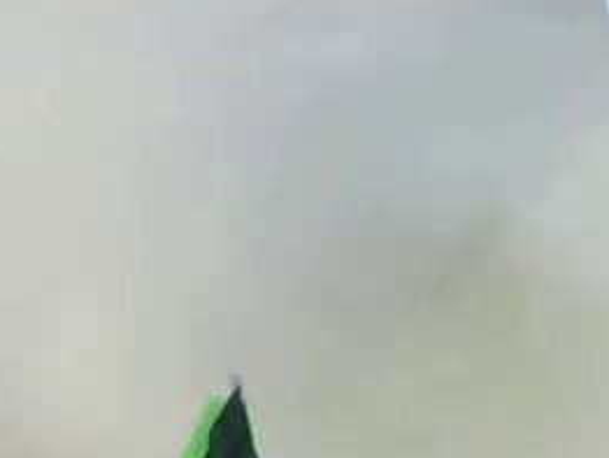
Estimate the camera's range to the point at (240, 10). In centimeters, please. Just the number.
31.5
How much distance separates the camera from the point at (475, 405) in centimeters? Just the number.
33.1
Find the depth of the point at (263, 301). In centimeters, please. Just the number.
32.9
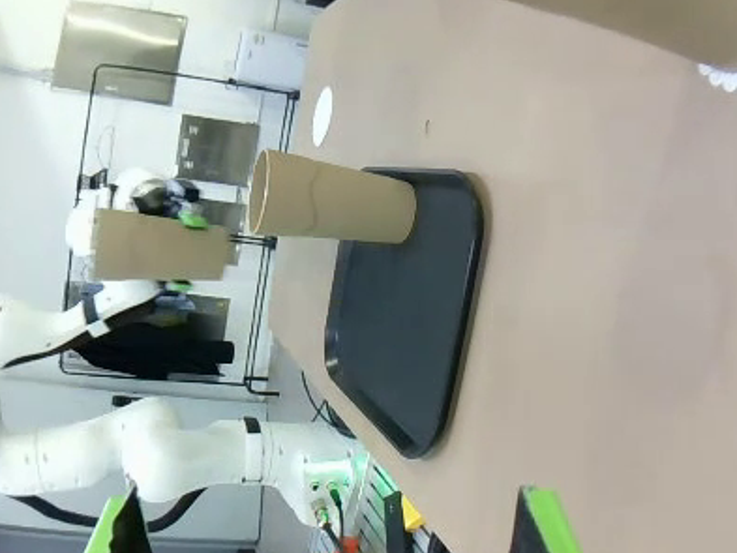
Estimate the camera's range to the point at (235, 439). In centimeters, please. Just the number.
106.3
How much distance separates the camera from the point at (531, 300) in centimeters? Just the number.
48.2
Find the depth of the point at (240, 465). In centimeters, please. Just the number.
105.9
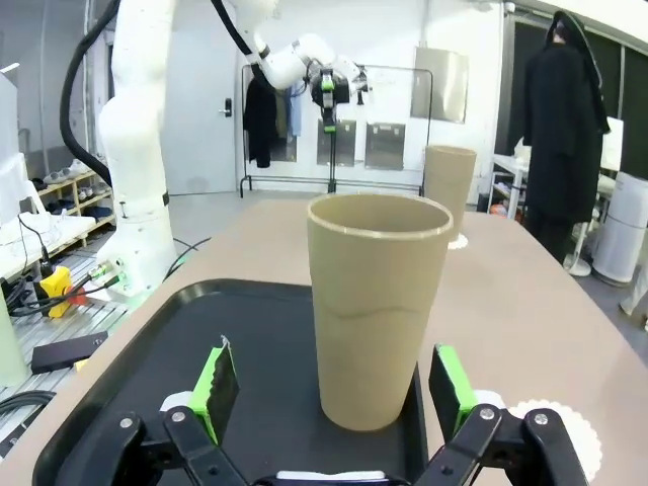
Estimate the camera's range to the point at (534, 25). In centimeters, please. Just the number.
322.5
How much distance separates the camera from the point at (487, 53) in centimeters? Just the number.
331.5
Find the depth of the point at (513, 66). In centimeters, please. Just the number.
341.3
